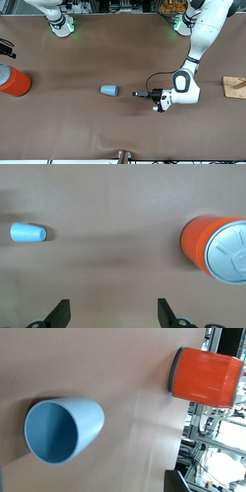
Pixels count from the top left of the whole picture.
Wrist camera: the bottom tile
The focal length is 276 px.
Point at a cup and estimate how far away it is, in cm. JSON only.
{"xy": [62, 429], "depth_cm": 37.6}
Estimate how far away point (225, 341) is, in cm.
180.4
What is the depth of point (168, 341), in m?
0.79
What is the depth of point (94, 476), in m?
0.56
